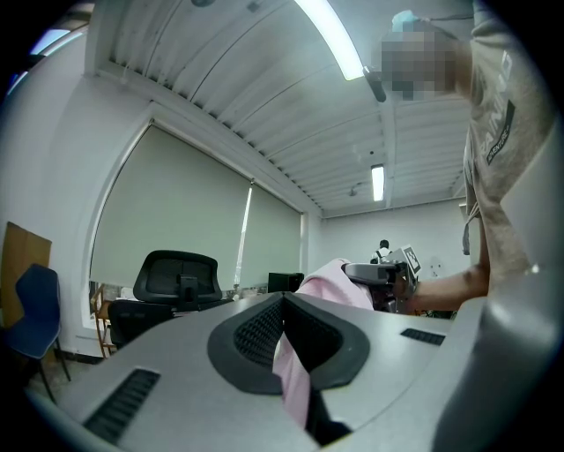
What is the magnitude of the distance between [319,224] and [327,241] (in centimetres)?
55.6

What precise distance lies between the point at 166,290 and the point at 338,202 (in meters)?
3.858

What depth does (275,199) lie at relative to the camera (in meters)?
2.752

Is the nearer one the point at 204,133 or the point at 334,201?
the point at 204,133

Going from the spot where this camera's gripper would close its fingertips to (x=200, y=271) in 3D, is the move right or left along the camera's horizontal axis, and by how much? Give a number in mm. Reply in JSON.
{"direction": "left", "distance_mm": 336}

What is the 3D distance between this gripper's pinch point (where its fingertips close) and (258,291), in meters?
2.343

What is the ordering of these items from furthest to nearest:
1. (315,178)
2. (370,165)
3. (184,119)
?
(315,178), (370,165), (184,119)

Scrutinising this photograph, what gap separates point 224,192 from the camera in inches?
72.63

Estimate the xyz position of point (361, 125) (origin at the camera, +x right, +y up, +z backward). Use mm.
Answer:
(1069, 1371, -1384)

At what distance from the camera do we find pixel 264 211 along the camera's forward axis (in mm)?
2473

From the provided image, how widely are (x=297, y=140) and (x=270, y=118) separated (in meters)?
0.530

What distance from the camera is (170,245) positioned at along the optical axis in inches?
48.63

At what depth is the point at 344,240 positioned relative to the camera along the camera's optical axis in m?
3.561

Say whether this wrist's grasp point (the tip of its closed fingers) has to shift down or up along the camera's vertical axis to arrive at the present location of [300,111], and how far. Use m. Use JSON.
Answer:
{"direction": "up", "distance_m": 1.487}

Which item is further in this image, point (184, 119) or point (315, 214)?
point (315, 214)

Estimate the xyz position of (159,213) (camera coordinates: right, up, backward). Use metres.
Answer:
(-1.364, 0.152, -1.150)

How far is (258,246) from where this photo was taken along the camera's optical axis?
2270 mm

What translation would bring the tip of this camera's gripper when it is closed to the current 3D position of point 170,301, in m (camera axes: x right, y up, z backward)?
(-0.376, -0.191, -0.215)

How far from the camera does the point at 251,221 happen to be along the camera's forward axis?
2.206m

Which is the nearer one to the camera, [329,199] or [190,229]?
[190,229]

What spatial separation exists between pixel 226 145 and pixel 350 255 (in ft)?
12.082

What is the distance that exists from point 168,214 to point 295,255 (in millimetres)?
2615

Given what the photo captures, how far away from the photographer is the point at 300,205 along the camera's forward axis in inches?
122.97

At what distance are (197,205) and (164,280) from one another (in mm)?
1439

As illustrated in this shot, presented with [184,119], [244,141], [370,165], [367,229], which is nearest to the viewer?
[184,119]

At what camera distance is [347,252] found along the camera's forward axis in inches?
134.22

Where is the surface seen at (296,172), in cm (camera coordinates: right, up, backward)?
(27.6, 108.8, -253.6)
